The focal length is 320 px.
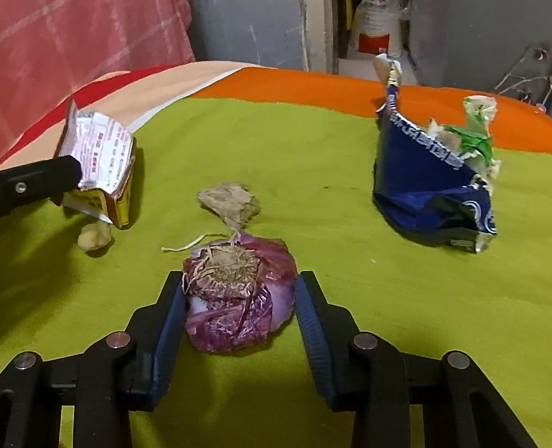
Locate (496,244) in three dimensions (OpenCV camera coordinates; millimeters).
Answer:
(100, 11, 120)

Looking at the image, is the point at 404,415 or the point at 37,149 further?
the point at 37,149

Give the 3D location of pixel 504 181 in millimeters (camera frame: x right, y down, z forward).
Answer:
(126, -20, 142)

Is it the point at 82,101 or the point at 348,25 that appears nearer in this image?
the point at 82,101

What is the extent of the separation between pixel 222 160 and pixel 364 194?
0.255ft

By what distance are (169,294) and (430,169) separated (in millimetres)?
107

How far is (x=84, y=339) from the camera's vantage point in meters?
0.110

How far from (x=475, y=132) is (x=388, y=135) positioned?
0.053 metres

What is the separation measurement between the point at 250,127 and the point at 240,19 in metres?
0.483

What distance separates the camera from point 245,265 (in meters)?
0.113

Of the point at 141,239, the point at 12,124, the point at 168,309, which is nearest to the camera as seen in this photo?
the point at 168,309

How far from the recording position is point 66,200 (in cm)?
15.7

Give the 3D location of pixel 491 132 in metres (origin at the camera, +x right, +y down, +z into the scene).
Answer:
(0.142, -0.055, 0.168)

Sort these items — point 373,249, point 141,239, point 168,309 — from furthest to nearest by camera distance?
point 141,239
point 373,249
point 168,309

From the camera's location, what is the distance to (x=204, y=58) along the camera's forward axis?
610 mm

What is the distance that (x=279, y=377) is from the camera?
0.105m

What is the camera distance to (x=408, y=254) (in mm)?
127

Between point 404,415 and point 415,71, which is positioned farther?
point 415,71

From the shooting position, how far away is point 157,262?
0.459 ft

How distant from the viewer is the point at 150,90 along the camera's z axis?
228 mm

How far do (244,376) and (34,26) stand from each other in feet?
1.178

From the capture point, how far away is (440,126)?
14.0 cm

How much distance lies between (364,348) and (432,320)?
0.047 m
